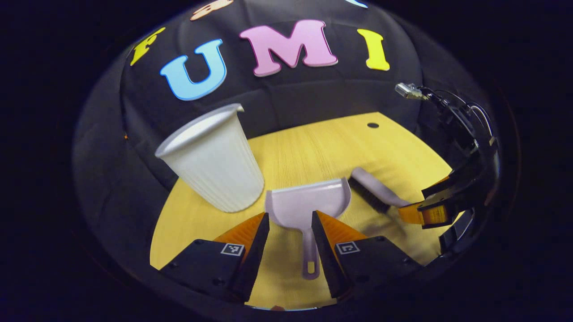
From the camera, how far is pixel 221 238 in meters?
0.088

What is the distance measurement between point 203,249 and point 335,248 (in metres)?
0.083

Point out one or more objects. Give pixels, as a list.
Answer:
- small lilac plastic dustpan (306, 203)
- white ribbed plastic bin (215, 161)

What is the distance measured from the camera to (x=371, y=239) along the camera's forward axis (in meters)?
0.072

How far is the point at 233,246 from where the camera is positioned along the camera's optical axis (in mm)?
73

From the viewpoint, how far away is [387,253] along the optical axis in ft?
0.170

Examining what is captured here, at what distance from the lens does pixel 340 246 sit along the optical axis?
7.1 cm

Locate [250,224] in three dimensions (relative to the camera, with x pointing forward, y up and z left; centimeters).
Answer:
(11.6, -6.2, 3.3)

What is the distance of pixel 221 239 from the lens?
0.086 m

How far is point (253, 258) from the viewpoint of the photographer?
0.074 meters

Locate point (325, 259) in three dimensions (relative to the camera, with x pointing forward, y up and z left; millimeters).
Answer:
(77, -77, -28)

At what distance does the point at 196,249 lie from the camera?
0.060m
